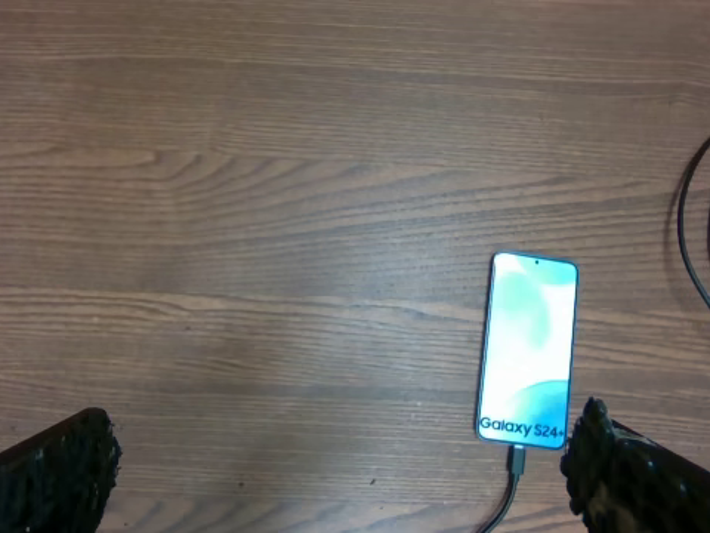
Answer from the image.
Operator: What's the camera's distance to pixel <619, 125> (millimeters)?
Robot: Approximately 452mm.
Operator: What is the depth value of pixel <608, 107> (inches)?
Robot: Approximately 17.9in.
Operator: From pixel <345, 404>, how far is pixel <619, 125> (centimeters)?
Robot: Approximately 36.0cm.
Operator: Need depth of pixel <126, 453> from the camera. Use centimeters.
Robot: Approximately 37.2cm.
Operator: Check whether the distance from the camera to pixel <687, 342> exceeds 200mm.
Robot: Yes.
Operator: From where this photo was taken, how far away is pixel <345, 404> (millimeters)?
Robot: Approximately 391mm.
